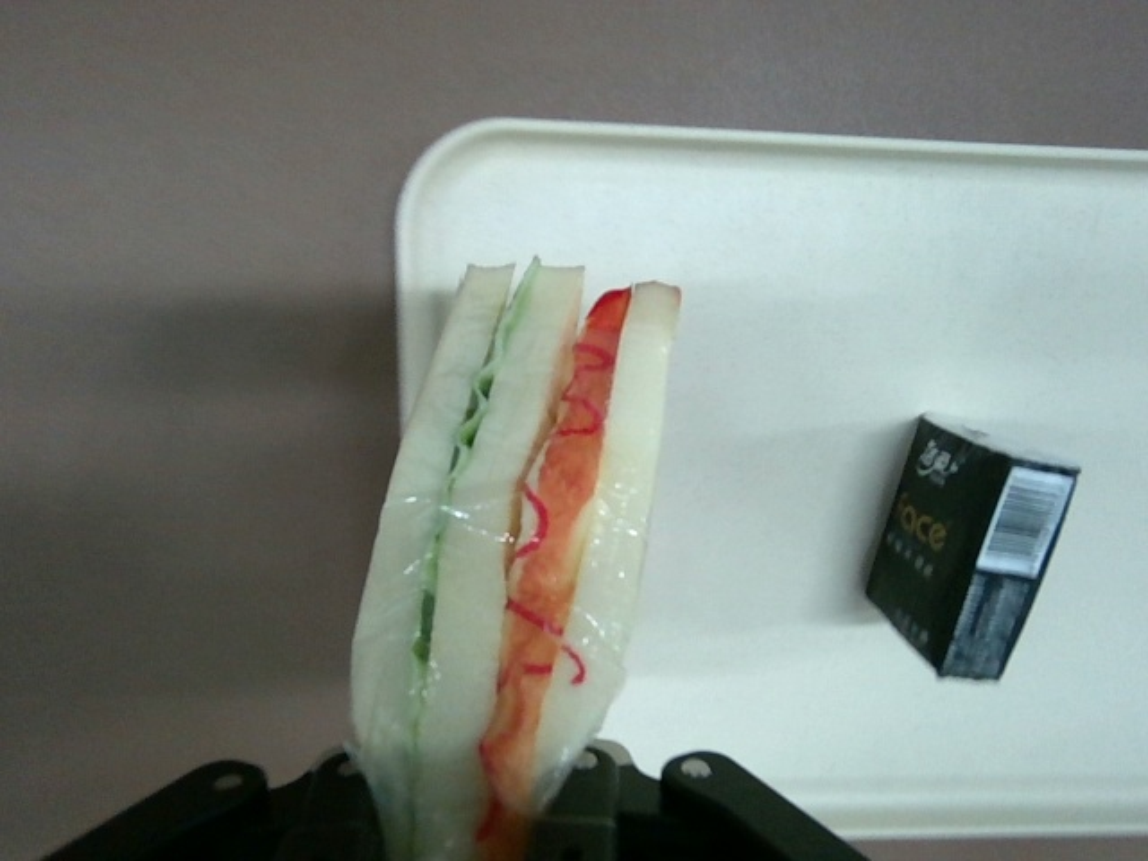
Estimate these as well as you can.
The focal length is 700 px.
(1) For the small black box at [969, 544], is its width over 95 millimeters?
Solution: No
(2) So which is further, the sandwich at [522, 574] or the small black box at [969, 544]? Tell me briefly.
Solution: The farther one is the small black box.
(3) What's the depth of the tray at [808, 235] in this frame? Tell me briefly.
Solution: It's about 231 millimeters away.
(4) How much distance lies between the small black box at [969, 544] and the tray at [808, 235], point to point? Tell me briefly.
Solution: Around 110 millimeters.
